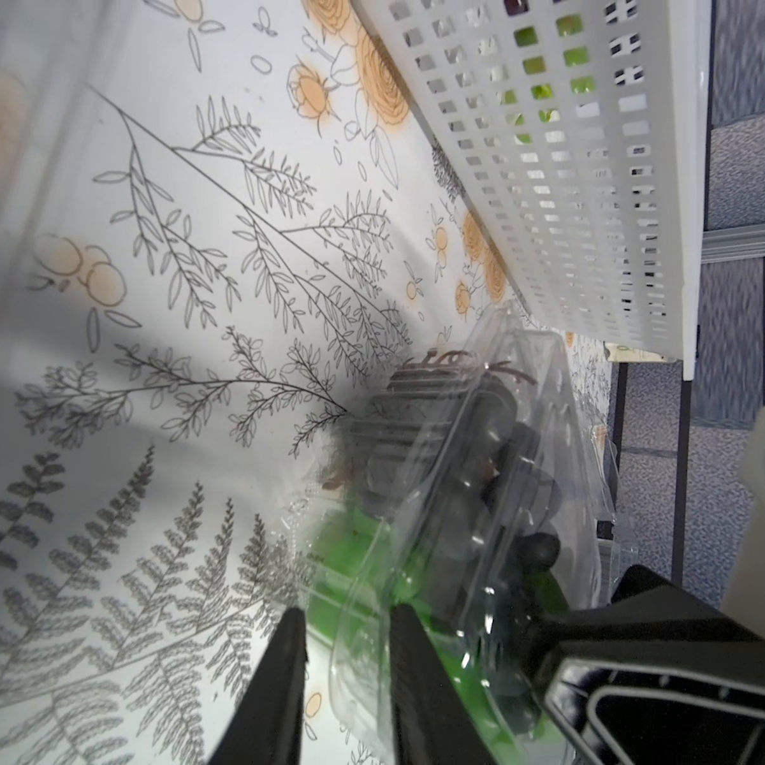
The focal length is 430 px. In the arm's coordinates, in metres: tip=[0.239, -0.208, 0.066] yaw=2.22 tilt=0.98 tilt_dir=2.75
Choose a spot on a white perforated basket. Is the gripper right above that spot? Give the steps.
White perforated basket: pixel (558, 91)
Spot straight below the gripper: (206, 560)
Error right in the image: about 0.097 m
Error up in the image: about 0.145 m
Image right, in the arm's axes = (cos(yaw), sin(yaw)) = (cos(2.22), sin(2.22)) = (-0.605, 0.797)
Image up, in the arm's axes = (-sin(yaw), cos(yaw)) = (-0.797, -0.605)
Move = error right * image right + error up * image up = 0.097 * (-0.605, 0.797) + 0.145 * (-0.797, -0.605) = (-0.174, -0.010) m
Target = tip + move = (0.239, -0.208) + (-0.174, -0.010) = (0.065, -0.218) m
Distance to move = sqrt((-0.174)^2 + (-0.010)^2) = 0.174 m
Lined up (within 0.02 m)? 0.174 >= 0.02, so no
